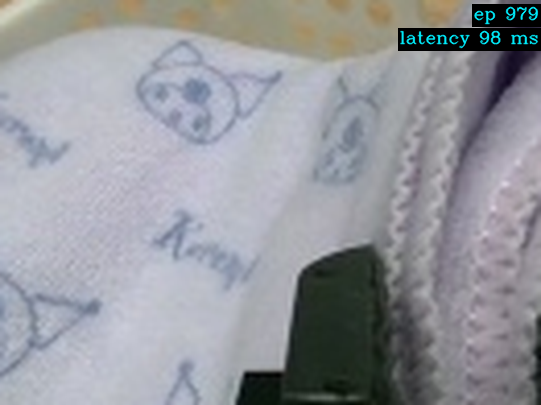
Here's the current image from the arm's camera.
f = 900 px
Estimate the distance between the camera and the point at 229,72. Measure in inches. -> 7
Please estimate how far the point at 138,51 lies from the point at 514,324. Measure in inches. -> 5
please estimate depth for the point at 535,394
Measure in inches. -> 3
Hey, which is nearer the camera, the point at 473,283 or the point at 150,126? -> point at 473,283
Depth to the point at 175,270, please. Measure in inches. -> 6
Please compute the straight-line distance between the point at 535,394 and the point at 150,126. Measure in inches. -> 4
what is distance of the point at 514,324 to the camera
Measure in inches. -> 3
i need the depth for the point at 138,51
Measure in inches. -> 7
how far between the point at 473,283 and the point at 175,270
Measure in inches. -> 3
